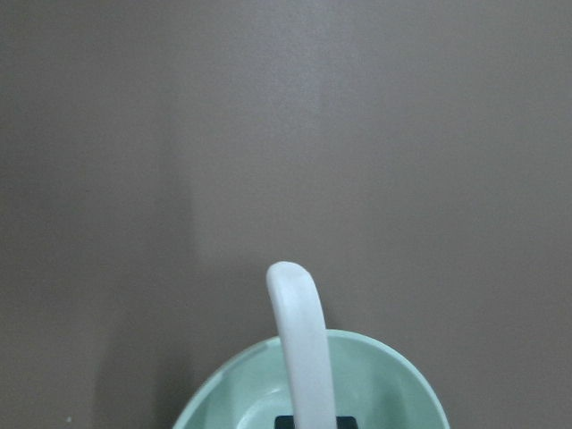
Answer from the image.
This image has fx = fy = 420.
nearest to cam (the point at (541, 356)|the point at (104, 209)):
point at (104, 209)
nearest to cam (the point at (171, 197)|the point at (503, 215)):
point at (171, 197)
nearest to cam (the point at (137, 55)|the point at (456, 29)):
point at (137, 55)
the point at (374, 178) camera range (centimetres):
25.9
